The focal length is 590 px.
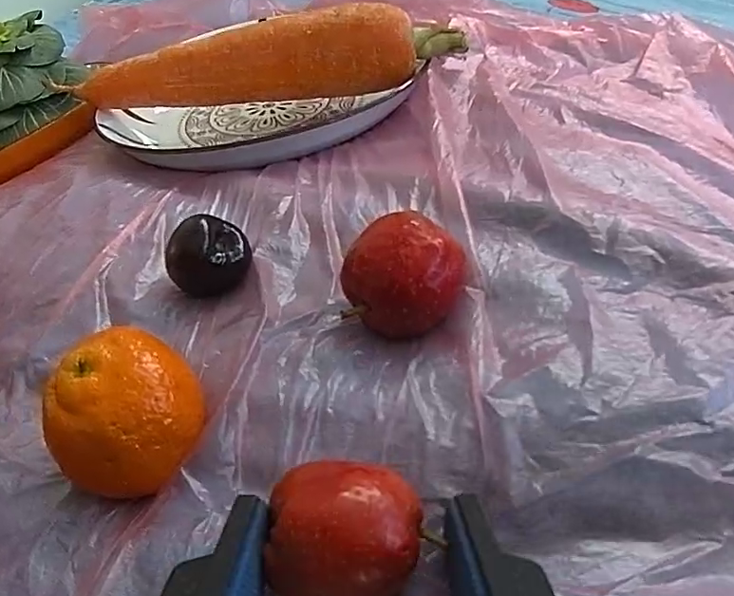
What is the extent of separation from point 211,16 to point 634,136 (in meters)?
0.339

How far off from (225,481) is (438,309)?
0.072 metres

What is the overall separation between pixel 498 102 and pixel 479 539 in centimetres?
21.5

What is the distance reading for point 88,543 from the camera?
4.98 inches

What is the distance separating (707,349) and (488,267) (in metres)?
0.069

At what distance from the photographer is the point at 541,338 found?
0.491 ft

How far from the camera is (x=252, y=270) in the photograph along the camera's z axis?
7.64 inches

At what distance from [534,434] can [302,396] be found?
61 millimetres

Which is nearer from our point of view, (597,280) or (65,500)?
(65,500)

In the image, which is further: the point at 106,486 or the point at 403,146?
the point at 403,146

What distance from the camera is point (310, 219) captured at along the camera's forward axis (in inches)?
8.33

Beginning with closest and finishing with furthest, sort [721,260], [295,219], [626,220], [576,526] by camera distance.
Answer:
[576,526]
[721,260]
[626,220]
[295,219]

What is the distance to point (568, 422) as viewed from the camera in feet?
0.424

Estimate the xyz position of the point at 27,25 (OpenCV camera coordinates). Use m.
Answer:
(-0.234, -0.199, 0.328)

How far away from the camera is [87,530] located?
0.129 m

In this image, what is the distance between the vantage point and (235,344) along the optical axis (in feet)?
0.558

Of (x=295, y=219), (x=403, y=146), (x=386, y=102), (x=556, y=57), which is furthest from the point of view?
(x=556, y=57)

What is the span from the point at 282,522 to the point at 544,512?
57 millimetres

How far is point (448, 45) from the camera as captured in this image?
0.283 metres

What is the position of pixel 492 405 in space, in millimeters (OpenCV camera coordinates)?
(30, 26, 137)

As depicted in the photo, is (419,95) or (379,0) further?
(379,0)

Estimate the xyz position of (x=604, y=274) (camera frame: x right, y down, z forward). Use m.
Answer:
(0.070, -0.008, 0.162)

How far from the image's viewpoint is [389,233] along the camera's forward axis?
162mm
